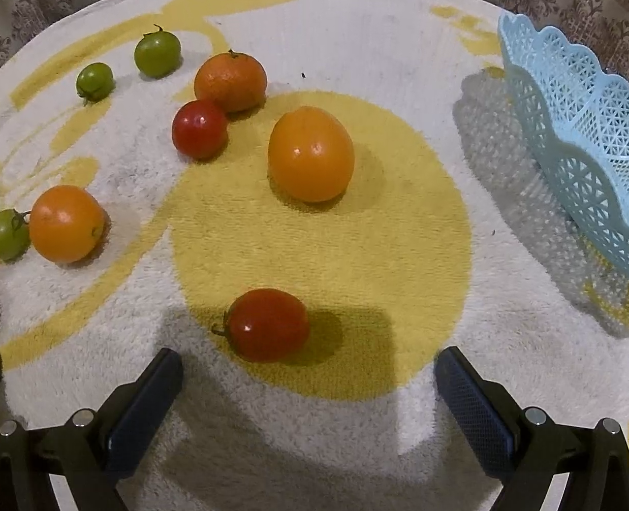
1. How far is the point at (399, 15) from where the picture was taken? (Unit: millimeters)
209
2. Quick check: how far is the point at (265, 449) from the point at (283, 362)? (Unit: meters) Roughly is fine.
0.03
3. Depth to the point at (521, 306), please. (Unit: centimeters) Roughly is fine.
11
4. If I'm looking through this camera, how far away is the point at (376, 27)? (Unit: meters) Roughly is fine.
0.20
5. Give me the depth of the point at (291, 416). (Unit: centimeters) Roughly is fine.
10
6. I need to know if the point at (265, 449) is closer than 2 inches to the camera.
No.
